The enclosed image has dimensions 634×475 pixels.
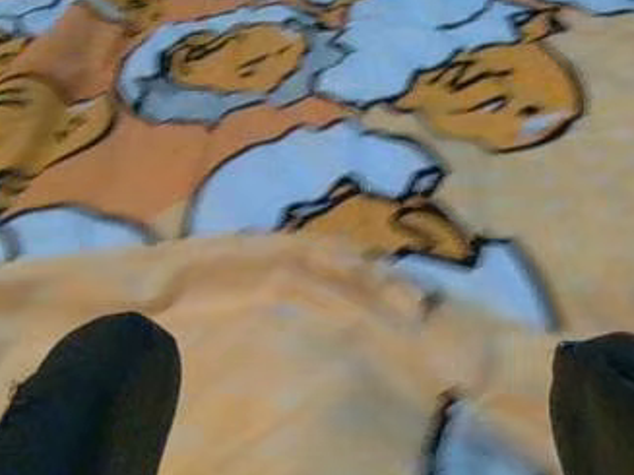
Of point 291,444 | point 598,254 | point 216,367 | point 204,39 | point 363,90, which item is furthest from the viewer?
point 204,39

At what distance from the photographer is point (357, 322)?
315 mm

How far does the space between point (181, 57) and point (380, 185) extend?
0.260 m

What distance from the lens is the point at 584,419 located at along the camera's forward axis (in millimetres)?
95

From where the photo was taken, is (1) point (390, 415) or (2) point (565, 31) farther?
(2) point (565, 31)

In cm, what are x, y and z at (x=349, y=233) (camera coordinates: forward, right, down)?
(39.9, 1.6, -0.1)

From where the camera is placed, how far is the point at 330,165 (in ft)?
1.477

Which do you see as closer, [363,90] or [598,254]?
[598,254]

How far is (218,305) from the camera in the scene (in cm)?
35.0

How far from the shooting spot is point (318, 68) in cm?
55.9

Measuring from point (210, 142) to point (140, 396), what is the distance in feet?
1.375

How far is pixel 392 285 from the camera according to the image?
33.1 cm

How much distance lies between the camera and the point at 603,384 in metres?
0.089

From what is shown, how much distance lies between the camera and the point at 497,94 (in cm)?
49.1

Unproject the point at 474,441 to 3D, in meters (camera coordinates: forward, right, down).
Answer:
(0.267, 0.053, 0.070)

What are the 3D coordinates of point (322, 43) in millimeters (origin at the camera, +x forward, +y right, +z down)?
(593, 4, -140)

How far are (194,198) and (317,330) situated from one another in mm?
161

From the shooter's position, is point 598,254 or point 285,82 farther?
point 285,82

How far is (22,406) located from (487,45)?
1.677 feet

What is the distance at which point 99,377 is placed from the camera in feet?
0.271

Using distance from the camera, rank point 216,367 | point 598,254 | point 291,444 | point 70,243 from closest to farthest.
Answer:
point 291,444 < point 216,367 < point 598,254 < point 70,243

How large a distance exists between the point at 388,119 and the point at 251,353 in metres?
0.221

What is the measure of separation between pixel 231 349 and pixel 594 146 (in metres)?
0.236
